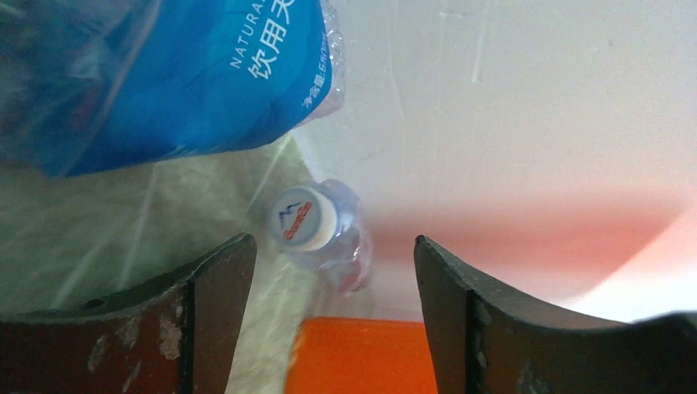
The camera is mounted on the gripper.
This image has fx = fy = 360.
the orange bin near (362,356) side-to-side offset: right: 1.6 cm
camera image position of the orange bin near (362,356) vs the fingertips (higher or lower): lower
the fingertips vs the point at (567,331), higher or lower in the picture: higher
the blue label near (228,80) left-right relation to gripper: left
